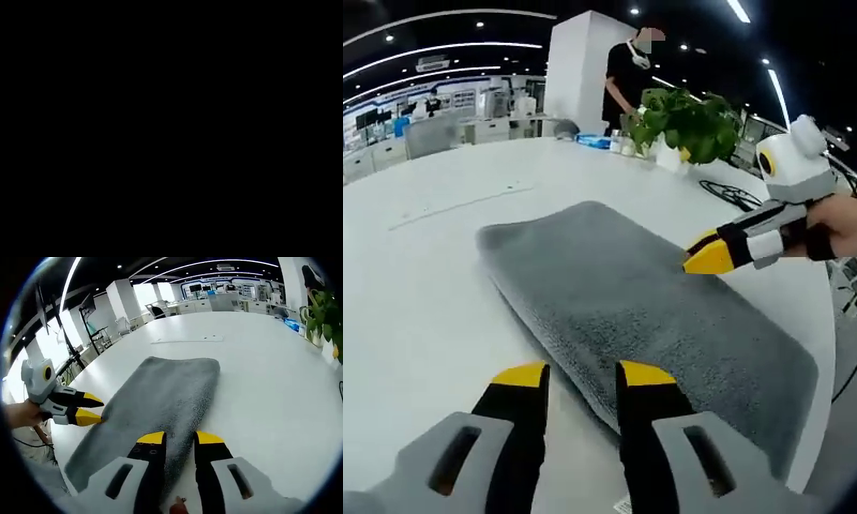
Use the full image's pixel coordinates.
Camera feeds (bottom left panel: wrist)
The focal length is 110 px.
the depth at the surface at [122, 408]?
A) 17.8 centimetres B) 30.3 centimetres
A) 17.8 centimetres

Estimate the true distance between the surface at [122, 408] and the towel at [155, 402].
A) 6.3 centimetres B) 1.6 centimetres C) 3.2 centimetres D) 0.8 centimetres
A) 6.3 centimetres

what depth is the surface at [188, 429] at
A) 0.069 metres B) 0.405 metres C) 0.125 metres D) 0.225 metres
C) 0.125 metres

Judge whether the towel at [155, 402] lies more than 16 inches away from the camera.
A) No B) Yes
A) No

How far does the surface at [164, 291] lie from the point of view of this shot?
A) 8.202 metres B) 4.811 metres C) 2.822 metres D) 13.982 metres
B) 4.811 metres

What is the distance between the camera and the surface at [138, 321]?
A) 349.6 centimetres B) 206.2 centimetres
A) 349.6 centimetres

